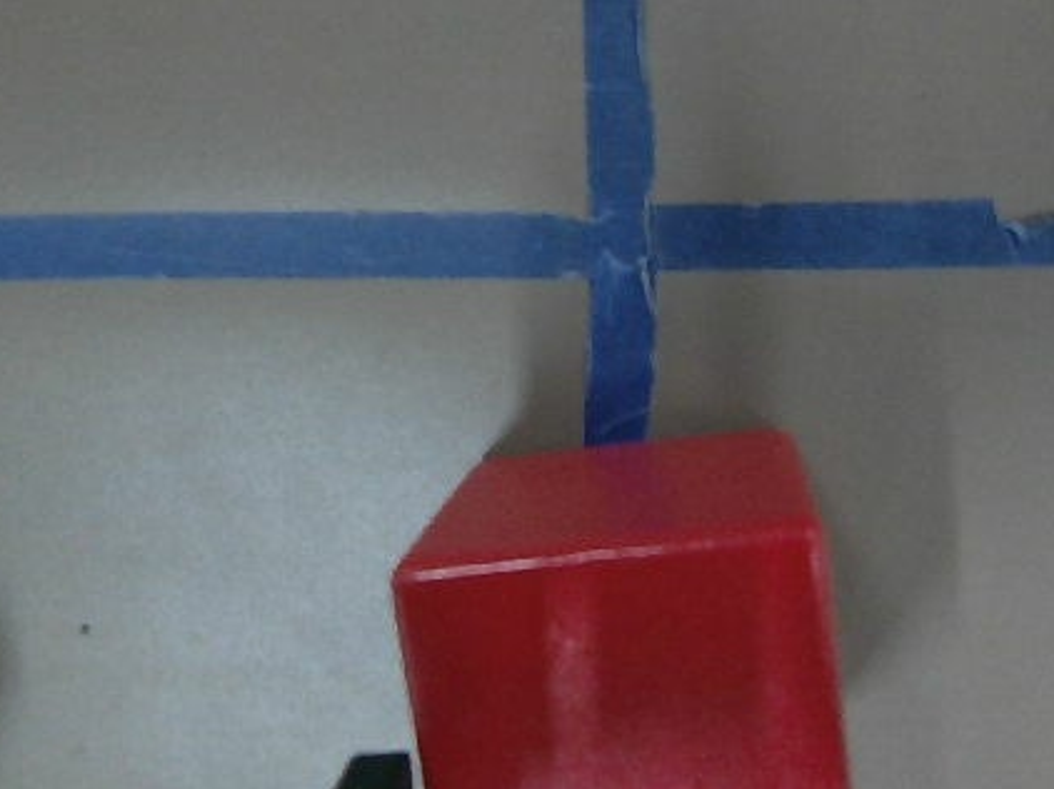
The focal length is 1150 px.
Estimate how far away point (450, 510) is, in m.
0.15
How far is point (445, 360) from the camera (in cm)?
17.6
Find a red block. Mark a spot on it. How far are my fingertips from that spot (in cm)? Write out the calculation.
Where the fingertips would meet: at (754, 780), depth ≈ 16.0 cm
Red block: at (615, 610), depth ≈ 12.9 cm
Ahead = object depth - fingertip depth = 12.9 - 16.0 = -3.1 cm
Right of the fingertips ≈ -1.8 cm
Down from the fingertips ≈ -3.1 cm
Straight-line distance = √(ahead² + right² + down²) = √((-3.1)² + (-1.8)² + (-3.1)²) = 4.7 cm
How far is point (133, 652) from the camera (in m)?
0.19
